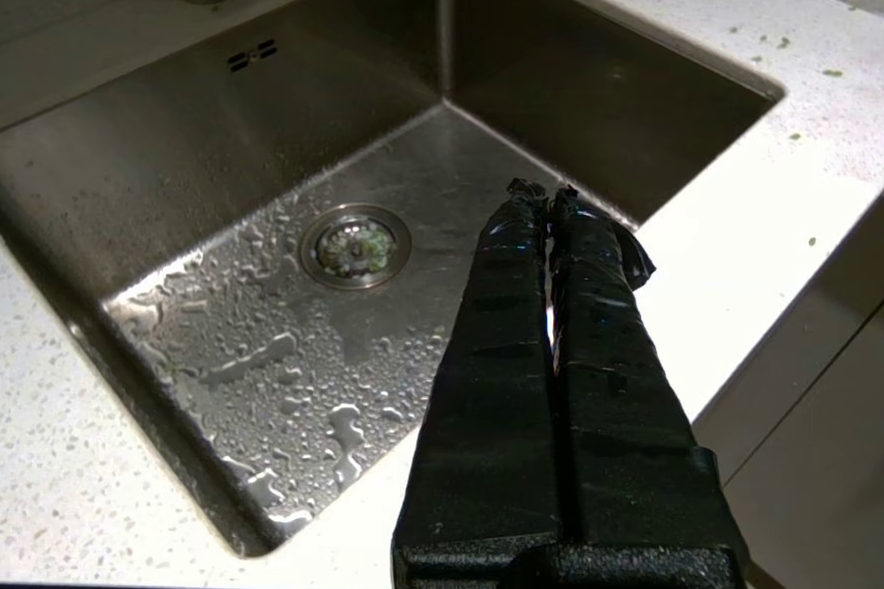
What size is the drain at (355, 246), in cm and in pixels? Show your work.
Real size ~ 11.4 cm
Edges: (300, 246), (411, 246)
Apparent size = 411 - 300 = 111 px
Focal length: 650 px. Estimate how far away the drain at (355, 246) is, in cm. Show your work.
Depth = focal length * real size / apparent size = 650 * 11.4 / 111 = 66.8 cm
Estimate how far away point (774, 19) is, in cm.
57.6
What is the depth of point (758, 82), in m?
0.526
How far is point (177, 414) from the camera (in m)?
0.546
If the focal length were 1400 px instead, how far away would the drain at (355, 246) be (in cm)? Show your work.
Depth = focal length * real size / apparent size = 1400 * 11.4 / 111 = 143.8 cm
